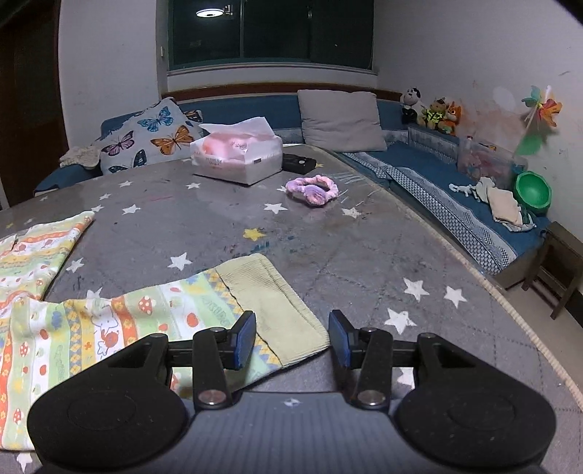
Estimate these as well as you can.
the outstretched cuff at [270, 303] distance to camera:
165 millimetres
the spot at [171, 102] distance to camera:
1351 millimetres
the spot at [74, 314] distance to camera:
146 millimetres
the spot at [361, 140] distance to camera:
1719 millimetres
the spot at [347, 278] distance to camera:
210 millimetres
